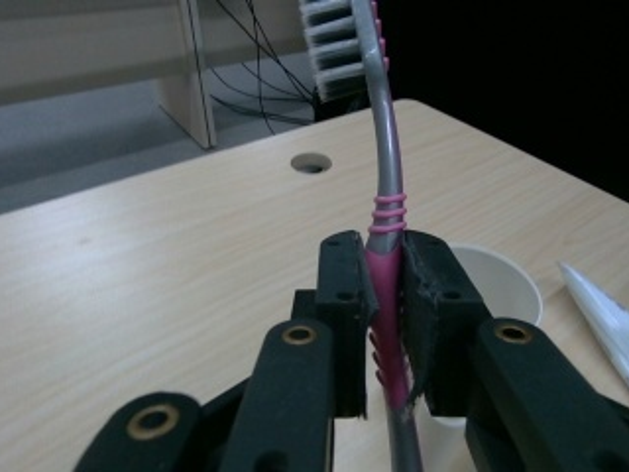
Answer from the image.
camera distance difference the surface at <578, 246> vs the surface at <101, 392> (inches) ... 5
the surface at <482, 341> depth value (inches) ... 3
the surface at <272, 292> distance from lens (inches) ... 14
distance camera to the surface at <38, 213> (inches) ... 17
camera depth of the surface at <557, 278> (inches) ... 15
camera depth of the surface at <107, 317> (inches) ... 13
